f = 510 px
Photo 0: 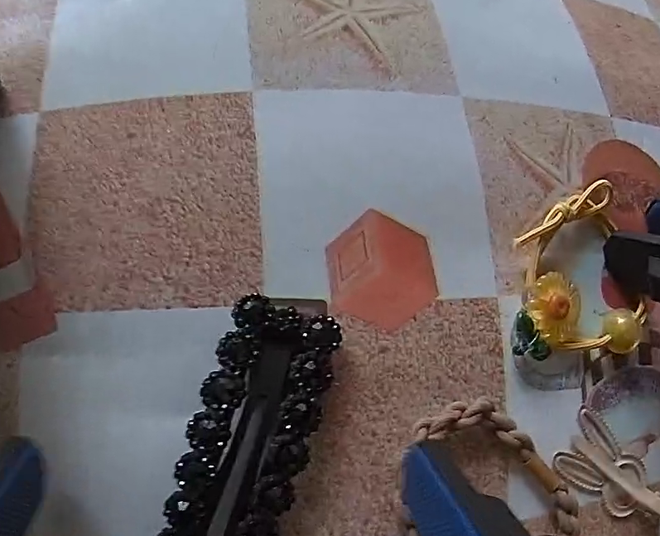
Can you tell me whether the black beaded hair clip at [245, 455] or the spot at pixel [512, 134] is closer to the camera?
the black beaded hair clip at [245, 455]
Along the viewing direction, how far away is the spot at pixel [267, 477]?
roughly 4.4 inches
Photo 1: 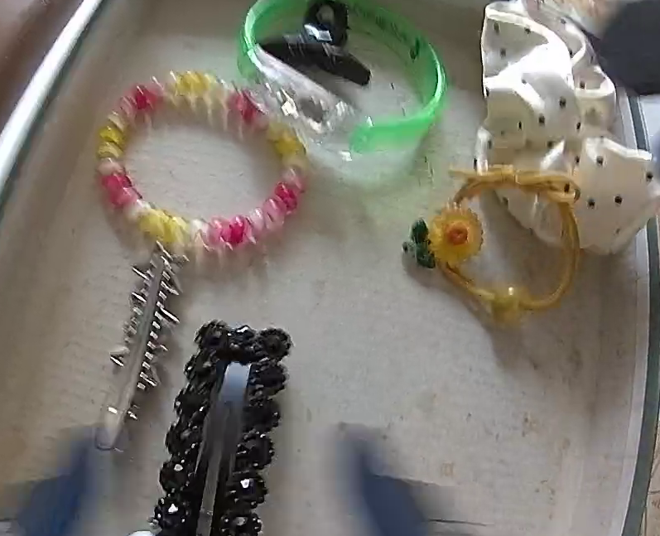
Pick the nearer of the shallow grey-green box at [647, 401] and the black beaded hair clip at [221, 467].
the black beaded hair clip
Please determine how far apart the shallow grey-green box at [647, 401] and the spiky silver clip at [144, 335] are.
roughly 6.5 inches
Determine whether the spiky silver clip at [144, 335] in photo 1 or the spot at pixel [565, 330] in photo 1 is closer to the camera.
the spiky silver clip at [144, 335] in photo 1
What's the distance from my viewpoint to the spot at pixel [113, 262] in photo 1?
roughly 5.9 inches
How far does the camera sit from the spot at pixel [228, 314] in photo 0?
roughly 5.0 inches
